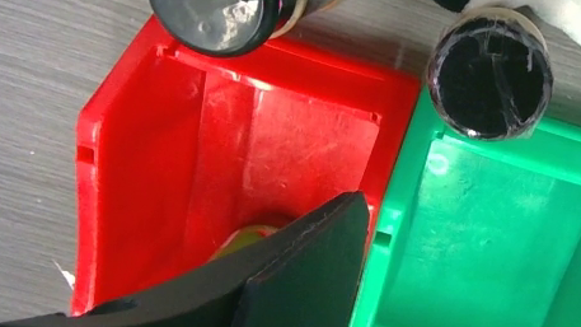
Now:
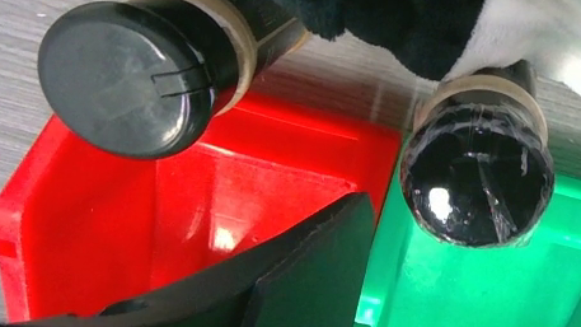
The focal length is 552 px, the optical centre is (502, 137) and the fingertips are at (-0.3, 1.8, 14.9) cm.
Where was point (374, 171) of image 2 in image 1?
[397, 107]
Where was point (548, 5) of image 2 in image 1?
out of view
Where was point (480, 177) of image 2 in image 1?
[493, 74]
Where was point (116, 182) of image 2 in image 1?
[171, 116]
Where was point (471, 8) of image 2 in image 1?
out of view
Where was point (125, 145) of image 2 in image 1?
[206, 42]
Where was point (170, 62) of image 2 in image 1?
out of view
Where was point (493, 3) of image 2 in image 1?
out of view
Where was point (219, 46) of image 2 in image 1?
out of view
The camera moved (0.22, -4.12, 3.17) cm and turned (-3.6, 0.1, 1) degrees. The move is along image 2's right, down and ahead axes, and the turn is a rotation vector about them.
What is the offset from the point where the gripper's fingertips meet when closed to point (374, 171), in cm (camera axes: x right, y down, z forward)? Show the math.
Match in image 1: (397, 107)
Lens distortion: small
With the camera's turn undone = (397, 107) rotated by (3.6, -0.1, -1) degrees = (395, 74)
Parallax in y = 74 - 171 = -97 px
Pixels from centre = 74 - 137 = -63 px
Depth = (focal length * move down - pixels from centre * move ahead) / parallax = (552 * (-4.12) - (-63) * 3.17) / (-97) = (-2274.24 - (-199.71)) / (-97) = -2074.53 / (-97) = 21.4 cm
Right of the camera = (x - centre x) * depth / focal length = (374 - 502) * 21.4 / 552 = -5.0 cm
Down from the camera = (y - centre y) * depth / focal length = (171 - 137) * 21.4 / 552 = 1.3 cm
Offset = (right, down, depth) - fingertips = (-5.0, 1.3, 21.4) - (-0.3, 1.8, 14.9) = (-4.7, -0.5, 6.5) cm
If I closed now, would that point be between the fingertips? no
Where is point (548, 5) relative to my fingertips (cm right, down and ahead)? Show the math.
Match in image 1: out of view, so can't triangulate
Depth by eye: about 14.4 cm
Right of the camera = (x - centre x) * depth / focal length = (548 - 502) * 14.4 / 552 = 1.2 cm
Down from the camera = (y - centre y) * depth / focal length = (5 - 137) * 14.4 / 552 = -3.4 cm
Offset = (right, down, depth) - fingertips = (1.2, -3.4, 14.4) - (-0.3, 1.8, 14.9) = (1.5, -5.2, -0.5) cm
If I closed now, would that point be between the fingertips? no
